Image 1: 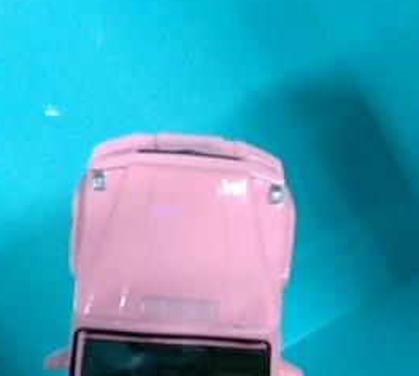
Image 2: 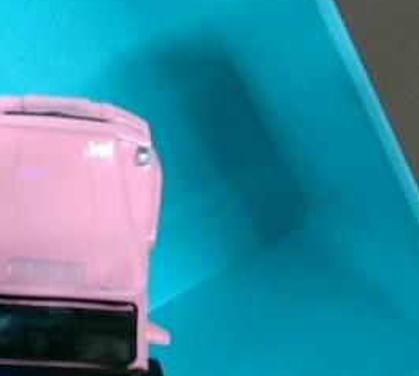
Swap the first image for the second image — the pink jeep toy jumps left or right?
left
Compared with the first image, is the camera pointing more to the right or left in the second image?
right
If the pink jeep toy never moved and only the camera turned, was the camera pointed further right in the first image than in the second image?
no
